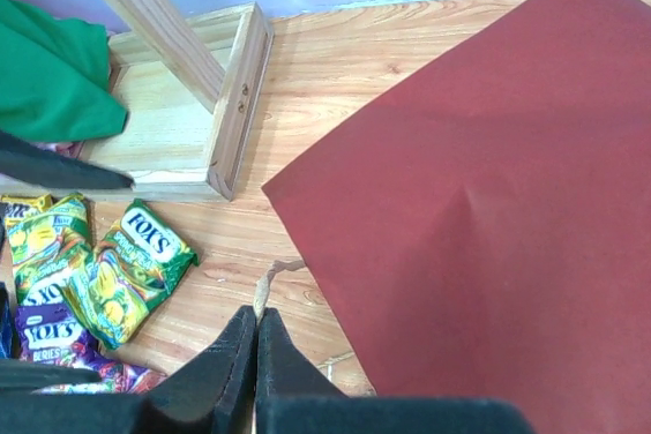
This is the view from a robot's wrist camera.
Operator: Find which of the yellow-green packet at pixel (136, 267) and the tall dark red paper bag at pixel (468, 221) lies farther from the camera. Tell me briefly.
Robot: The yellow-green packet sits farther back.
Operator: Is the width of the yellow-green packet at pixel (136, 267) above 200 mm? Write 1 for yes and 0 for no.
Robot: 0
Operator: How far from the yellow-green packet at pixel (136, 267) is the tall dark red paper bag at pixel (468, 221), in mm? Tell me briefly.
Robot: Around 348 mm.
